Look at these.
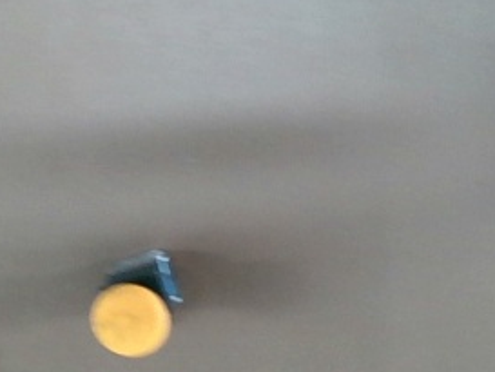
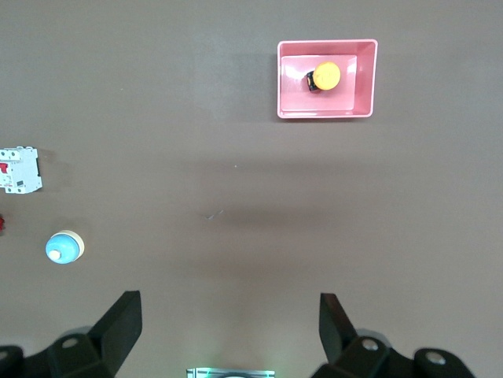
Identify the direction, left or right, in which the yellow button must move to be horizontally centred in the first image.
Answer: Right.
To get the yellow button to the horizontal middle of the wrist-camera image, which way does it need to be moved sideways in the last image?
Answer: Left.
